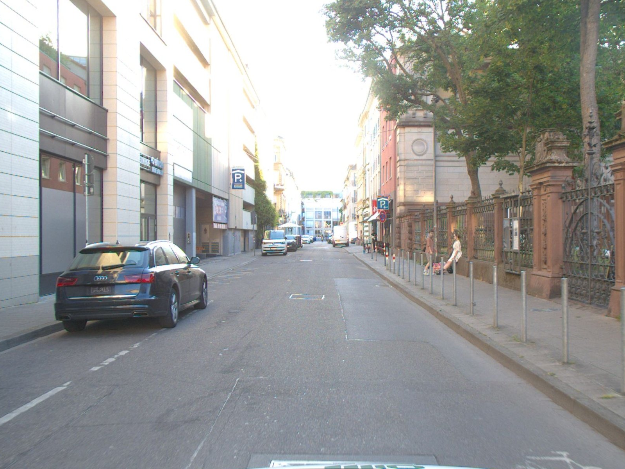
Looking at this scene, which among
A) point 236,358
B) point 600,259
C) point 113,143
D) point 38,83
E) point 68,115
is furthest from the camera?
point 113,143

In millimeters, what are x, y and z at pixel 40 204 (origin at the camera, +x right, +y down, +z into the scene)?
(-6440, -681, 15274)

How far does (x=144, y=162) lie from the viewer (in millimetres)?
24348

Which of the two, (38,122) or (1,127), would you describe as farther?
(38,122)

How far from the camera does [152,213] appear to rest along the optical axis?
27.5 meters

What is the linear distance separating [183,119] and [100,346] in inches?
918

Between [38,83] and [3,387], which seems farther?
[38,83]

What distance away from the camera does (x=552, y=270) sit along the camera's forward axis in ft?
44.1

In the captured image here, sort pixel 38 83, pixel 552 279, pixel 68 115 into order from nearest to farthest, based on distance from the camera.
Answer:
pixel 552 279
pixel 38 83
pixel 68 115

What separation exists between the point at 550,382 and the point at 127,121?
60.7 ft

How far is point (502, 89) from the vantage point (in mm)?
19555

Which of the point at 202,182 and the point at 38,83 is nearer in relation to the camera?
the point at 38,83

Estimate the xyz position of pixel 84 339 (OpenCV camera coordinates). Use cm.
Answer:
(-363, 159, 1022)

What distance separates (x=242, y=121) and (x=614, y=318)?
46.2 meters

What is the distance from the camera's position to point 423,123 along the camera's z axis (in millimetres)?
39699

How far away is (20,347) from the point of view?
32.1 ft

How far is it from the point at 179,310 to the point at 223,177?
3320 cm

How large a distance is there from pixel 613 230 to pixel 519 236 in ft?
15.5

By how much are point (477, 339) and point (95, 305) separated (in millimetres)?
5949

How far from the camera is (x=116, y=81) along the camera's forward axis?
68.5 feet

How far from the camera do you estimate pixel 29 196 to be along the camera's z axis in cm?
1469

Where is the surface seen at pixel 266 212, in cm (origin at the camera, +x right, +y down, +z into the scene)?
(-473, -216, 6545)

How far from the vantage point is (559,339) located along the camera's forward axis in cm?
865
